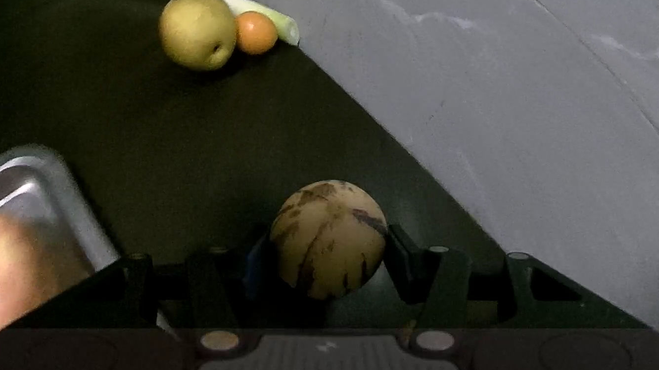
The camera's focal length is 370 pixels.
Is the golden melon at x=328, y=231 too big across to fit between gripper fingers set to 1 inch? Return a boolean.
true
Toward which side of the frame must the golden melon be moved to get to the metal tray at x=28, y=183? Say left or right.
left
